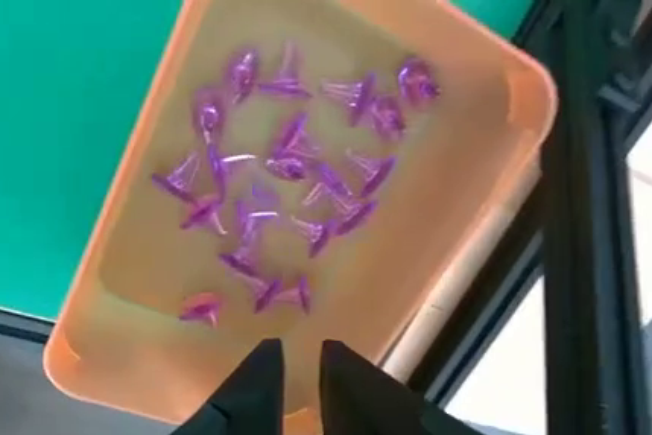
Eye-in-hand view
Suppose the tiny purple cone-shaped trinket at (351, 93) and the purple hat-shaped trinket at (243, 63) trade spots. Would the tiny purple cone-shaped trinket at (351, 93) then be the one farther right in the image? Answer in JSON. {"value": "no"}
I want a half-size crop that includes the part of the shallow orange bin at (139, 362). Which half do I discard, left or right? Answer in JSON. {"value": "right"}
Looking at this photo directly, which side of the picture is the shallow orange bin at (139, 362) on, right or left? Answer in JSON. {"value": "left"}
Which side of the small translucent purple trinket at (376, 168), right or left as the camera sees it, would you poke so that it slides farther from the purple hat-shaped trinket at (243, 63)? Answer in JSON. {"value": "left"}
